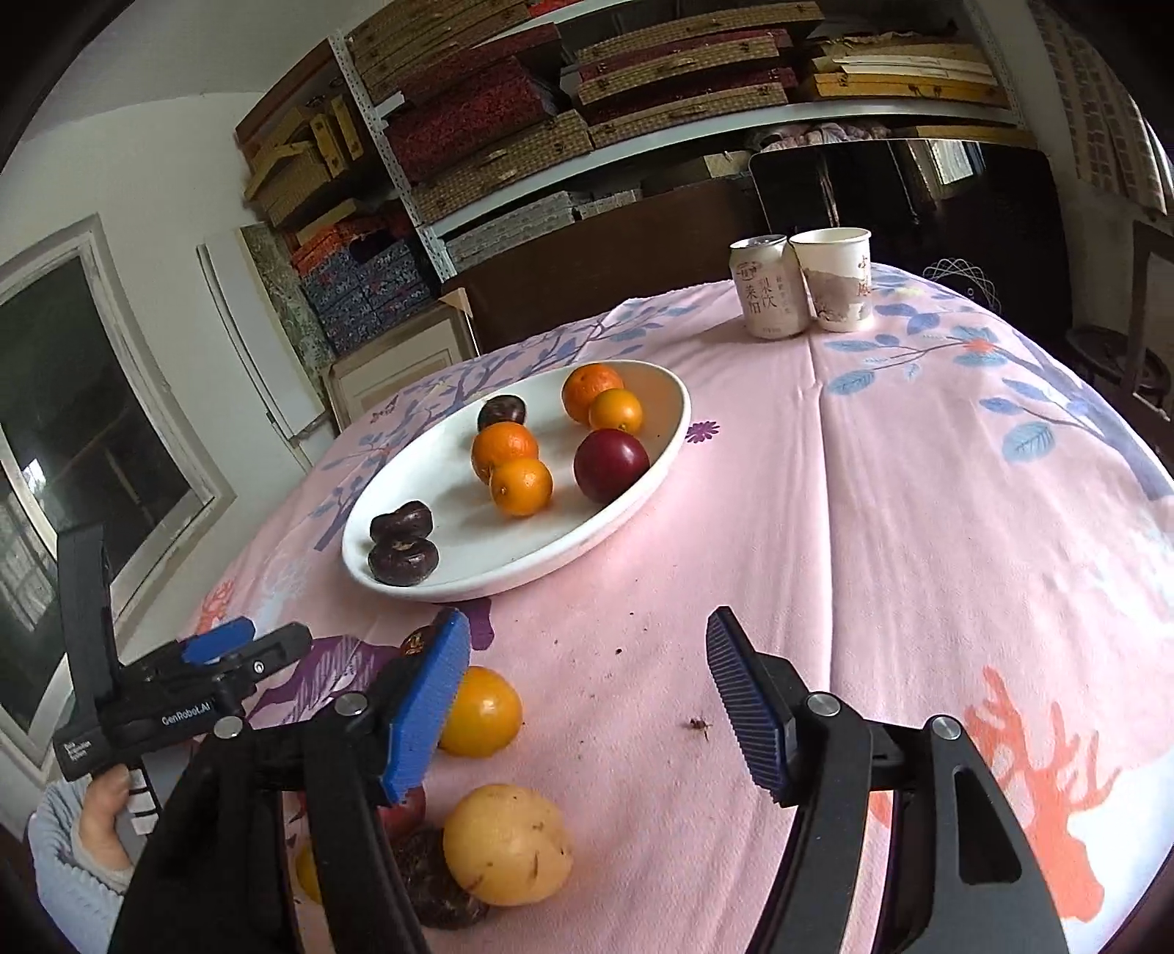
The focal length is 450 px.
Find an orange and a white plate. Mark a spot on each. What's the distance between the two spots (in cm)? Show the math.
Orange: pixel (503, 442), depth ~ 28.2 cm
White plate: pixel (491, 551), depth ~ 25.9 cm
Offset in the image plane ~ 6.7 cm
Depth offset = 28.2 - 25.9 = 2.3 cm
Straight-line distance = sqrt(offset in the image plane**2 + depth offset**2) = sqrt(6.7**2 + 2.3**2) = 7.1 cm
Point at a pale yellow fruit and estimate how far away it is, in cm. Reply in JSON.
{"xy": [507, 842], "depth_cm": 9.9}
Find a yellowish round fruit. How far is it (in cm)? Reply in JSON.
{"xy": [483, 723], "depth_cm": 14.7}
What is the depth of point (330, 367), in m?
1.38
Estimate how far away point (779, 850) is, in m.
0.10
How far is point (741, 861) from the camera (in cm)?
9.6
